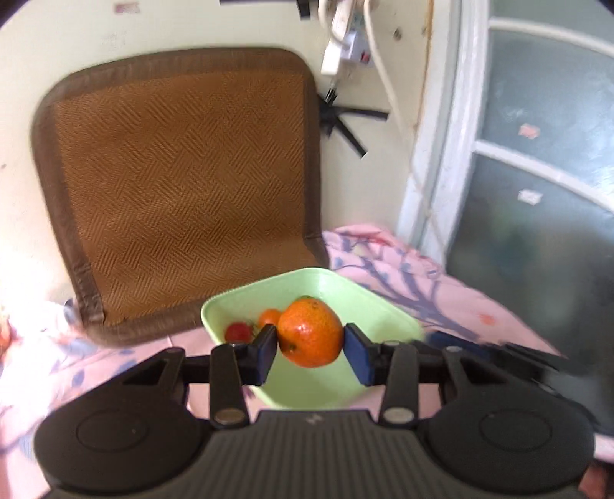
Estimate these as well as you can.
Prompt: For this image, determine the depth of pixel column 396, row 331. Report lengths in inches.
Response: Around 11.0 in.

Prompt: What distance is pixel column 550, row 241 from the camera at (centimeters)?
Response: Roughly 37.6 cm from the viewpoint.

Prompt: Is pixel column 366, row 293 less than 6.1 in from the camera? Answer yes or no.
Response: No

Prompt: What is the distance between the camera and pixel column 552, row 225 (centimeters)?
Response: Looks like 36.6 cm.

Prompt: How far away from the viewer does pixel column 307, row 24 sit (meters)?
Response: Looks like 0.304 m.

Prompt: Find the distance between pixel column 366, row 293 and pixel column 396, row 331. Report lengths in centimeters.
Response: About 5.8 cm.

